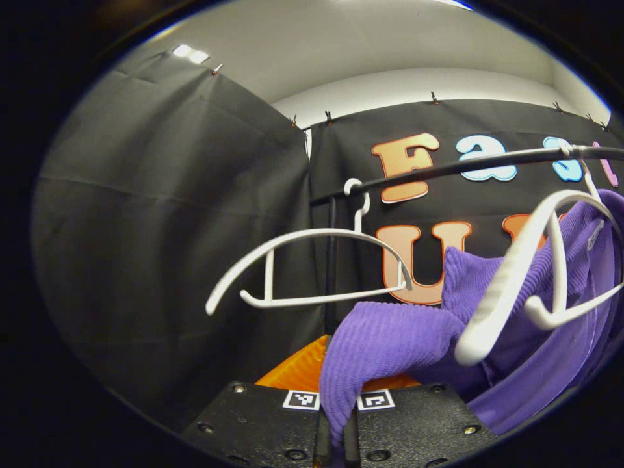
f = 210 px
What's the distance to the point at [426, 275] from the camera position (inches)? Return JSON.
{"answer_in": 22.4}
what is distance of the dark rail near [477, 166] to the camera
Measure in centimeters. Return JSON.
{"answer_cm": 16.7}
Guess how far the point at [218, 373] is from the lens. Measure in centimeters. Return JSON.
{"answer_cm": 38.8}
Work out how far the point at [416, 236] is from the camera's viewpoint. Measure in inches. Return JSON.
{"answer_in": 23.5}
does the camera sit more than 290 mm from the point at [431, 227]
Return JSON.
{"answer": true}
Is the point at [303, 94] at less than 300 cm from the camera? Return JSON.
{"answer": true}
